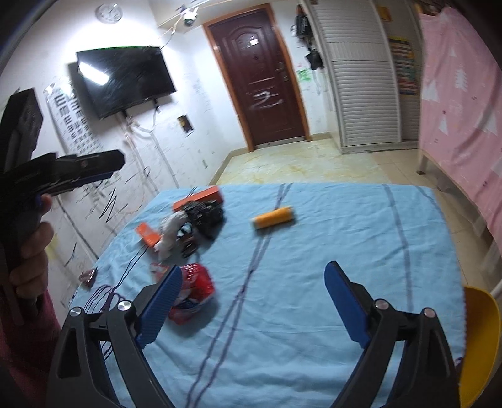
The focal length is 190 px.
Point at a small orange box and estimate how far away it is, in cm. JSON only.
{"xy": [146, 234], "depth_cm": 28.7}
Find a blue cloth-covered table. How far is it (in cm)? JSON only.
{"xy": [345, 238], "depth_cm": 19.8}
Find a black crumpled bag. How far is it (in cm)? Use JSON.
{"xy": [205, 217], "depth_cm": 26.4}
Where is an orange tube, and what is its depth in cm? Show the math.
Location: (273, 217)
Endpoints: (252, 224), (294, 212)
Apparent size = √((294 - 252)² + (224 - 212)²) = 44 px
Real size ≈ 5.5 cm
Distance = focal length · real size / apparent size = 190 · 5.5 / 44 = 23.8 cm
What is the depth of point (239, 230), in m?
0.265
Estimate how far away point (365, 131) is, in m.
1.672
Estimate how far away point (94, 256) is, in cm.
73.0
